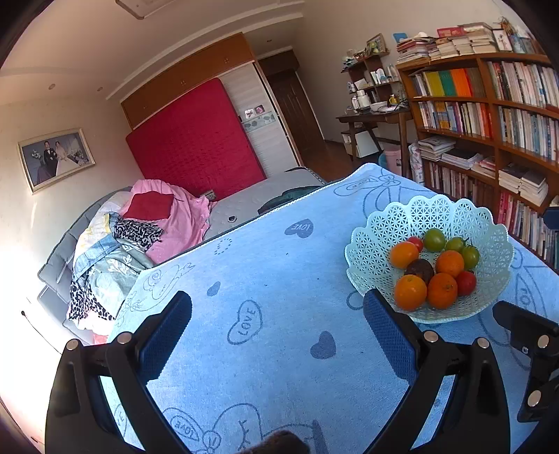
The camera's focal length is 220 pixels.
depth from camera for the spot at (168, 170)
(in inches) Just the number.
116
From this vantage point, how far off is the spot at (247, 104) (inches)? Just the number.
116
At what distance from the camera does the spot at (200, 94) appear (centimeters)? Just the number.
251
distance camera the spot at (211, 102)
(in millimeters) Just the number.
2573
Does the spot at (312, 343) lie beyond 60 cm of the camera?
No
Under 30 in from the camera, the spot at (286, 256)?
Yes
